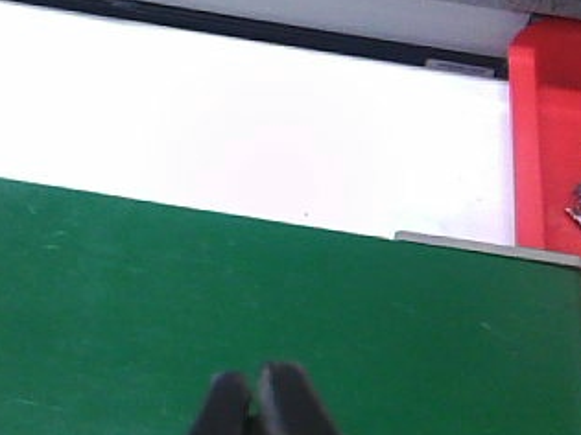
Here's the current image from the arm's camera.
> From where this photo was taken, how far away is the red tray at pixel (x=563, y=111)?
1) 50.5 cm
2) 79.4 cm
1) 50.5 cm
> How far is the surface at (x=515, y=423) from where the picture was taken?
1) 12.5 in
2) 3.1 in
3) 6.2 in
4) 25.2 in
1) 12.5 in
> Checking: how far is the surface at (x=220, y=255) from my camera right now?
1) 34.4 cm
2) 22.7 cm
1) 34.4 cm
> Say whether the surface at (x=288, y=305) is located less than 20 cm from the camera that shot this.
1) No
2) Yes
1) No
